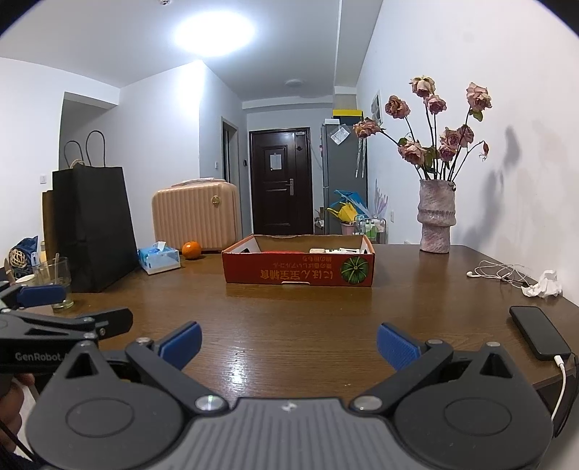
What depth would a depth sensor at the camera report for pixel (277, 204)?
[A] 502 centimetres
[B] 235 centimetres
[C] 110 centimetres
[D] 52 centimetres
A
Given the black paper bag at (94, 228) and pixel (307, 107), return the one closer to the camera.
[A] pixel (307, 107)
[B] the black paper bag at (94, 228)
B
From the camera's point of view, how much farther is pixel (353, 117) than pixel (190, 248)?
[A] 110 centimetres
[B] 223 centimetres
B
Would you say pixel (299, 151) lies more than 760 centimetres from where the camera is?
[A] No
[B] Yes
A
